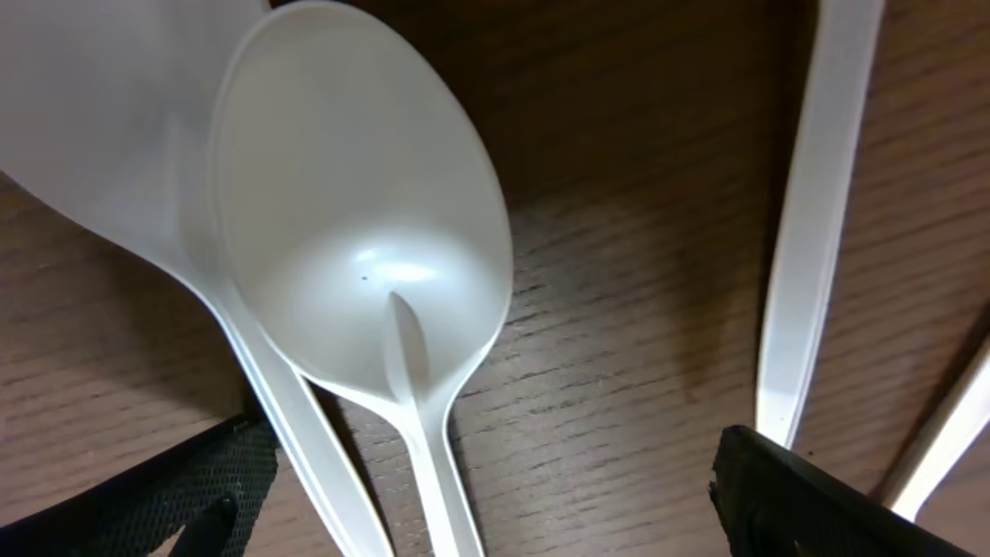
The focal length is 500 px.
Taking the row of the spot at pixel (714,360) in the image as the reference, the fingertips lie below it.
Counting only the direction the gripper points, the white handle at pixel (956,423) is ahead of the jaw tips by 20 millimeters.
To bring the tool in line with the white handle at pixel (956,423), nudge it right.
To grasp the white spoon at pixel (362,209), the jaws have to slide left.
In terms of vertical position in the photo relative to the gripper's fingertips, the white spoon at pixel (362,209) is further up.
